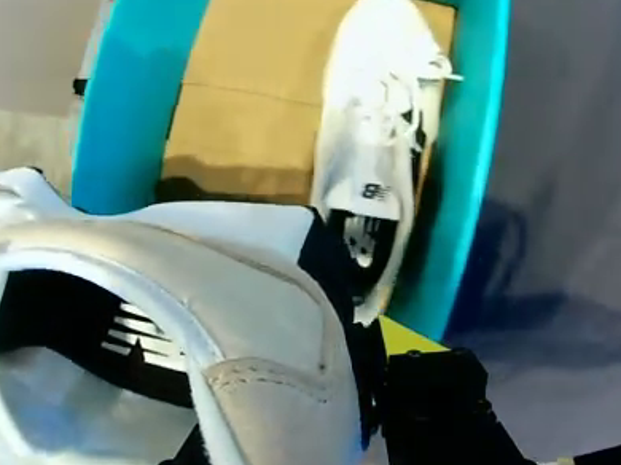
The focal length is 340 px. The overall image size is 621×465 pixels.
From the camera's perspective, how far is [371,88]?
0.751 ft

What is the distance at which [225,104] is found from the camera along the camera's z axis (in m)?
0.329

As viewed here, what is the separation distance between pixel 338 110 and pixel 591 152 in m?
0.313

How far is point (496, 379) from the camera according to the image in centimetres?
35.1

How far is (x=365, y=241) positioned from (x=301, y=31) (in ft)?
0.733

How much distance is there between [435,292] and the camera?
0.219 m

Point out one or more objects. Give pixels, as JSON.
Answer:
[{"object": "held shoe", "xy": [115, 325]}]

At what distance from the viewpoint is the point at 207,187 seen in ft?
1.139

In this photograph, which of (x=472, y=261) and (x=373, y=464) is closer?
(x=472, y=261)

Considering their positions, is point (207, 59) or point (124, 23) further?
point (207, 59)

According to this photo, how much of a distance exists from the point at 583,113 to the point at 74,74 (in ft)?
5.488

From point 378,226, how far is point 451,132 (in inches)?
4.01

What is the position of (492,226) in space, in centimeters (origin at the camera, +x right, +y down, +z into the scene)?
(19.2, -0.2, 32.0)

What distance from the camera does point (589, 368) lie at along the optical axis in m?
0.333

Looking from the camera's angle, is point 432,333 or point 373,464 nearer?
point 432,333

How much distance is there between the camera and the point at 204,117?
0.334m

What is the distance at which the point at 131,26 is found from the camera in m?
0.221

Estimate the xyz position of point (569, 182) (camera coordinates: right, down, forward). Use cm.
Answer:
(29.3, -4.8, 29.8)
